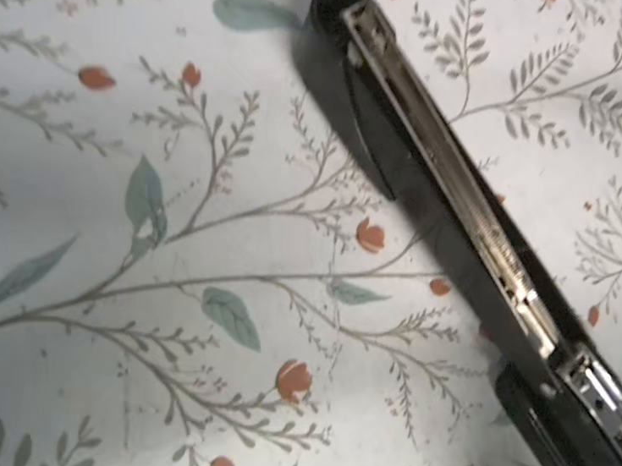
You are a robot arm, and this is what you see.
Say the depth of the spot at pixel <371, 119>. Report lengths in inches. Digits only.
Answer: 7.4
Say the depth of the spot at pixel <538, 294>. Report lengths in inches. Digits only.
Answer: 7.3
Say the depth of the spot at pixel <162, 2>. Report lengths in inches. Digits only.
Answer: 7.7
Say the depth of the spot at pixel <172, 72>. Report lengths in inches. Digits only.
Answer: 7.6
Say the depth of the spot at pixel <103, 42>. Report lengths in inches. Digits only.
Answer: 7.4
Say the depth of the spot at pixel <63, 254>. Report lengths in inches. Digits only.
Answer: 6.7
